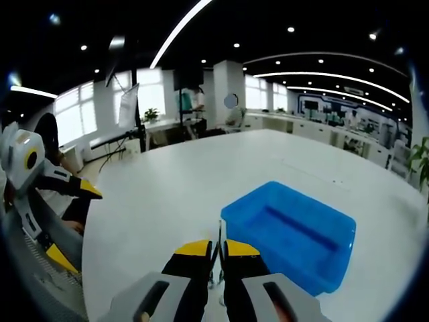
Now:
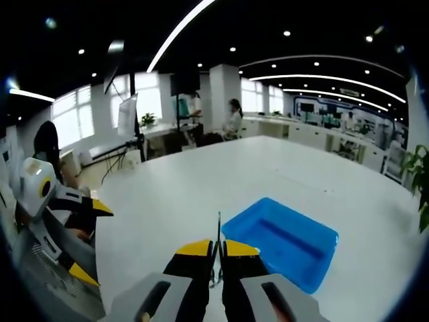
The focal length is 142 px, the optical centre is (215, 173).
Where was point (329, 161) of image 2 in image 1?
[335, 154]
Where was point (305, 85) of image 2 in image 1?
[310, 83]
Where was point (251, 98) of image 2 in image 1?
[255, 95]
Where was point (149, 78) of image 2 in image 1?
[152, 74]
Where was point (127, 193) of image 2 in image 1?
[125, 181]
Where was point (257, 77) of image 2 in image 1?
[261, 74]
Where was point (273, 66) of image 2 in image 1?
[277, 62]
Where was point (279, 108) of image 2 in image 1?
[283, 105]
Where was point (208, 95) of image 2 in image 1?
[212, 91]
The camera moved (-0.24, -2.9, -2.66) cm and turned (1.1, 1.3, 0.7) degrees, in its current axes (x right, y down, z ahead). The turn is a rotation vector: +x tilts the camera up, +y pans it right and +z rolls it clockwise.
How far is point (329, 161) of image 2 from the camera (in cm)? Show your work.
In image 1: (335, 154)
Lens distortion: too large to triangulate
Estimated depth ≈ 56.3 cm
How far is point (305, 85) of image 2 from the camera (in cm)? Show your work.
In image 1: (310, 83)
Lens distortion: too large to triangulate
Estimated depth ≈ 429.4 cm
